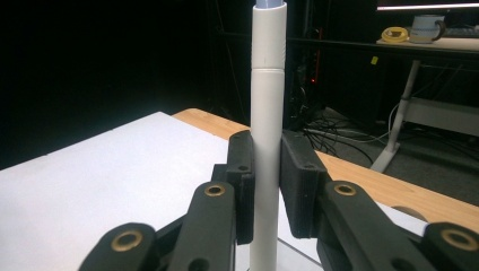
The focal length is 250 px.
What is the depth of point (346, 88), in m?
1.796
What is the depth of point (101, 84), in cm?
80.4
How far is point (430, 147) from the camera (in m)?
1.683
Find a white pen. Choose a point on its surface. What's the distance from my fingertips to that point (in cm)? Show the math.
Where the fingertips would meet: at (258, 149), depth ≈ 11.2 cm
White pen: at (267, 130), depth ≈ 9.3 cm
Ahead = object depth - fingertip depth = 9.3 - 11.2 = -1.9 cm
Right of the fingertips ≈ 0.2 cm
Down from the fingertips ≈ -0.8 cm
Total distance = √(ahead² + right² + down²) = √((-1.9)² + 0.2² + (-0.8)²) = 2.1 cm
